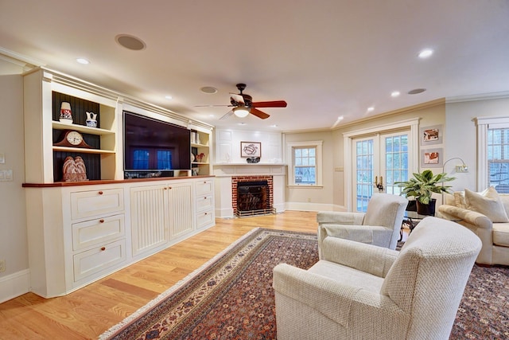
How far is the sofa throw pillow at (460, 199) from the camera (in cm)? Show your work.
Edge pixels: (459, 191), (462, 208)
Real size ~ 24.6 cm
Size in pixels = sqrt((462 - 459)**2 + (208 - 191)**2) = 17 px
Focal length ~ 210 px
Depth = focal length * real size / size in pixels = 210 * 24.6 / 17 = 303.9 cm
